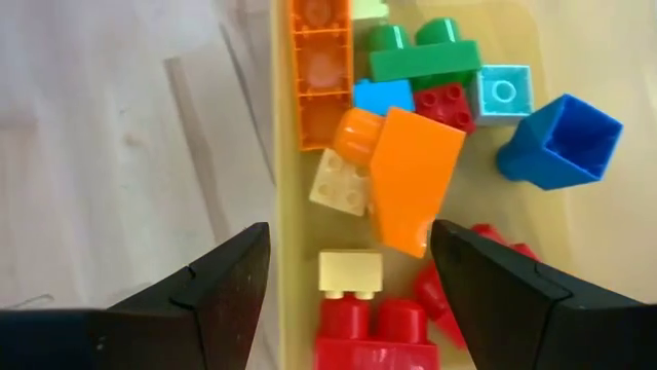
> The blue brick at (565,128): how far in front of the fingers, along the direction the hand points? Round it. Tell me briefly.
0.07 meters from the fingertips.
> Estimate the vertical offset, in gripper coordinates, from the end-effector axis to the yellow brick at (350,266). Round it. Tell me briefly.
Go 0.04 meters down.
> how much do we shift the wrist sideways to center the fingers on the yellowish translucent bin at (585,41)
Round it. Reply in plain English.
0.17 meters to the right to line up with the yellowish translucent bin at (585,41).
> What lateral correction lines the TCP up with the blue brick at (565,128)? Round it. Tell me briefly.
From here, 0.11 meters to the right.
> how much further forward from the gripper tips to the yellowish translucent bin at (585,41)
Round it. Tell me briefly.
That'd be 0.15 meters.
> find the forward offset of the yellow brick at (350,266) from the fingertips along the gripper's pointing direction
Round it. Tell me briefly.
0.05 meters ahead.
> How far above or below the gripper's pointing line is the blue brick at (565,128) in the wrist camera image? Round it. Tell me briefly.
Just 0.02 meters up.
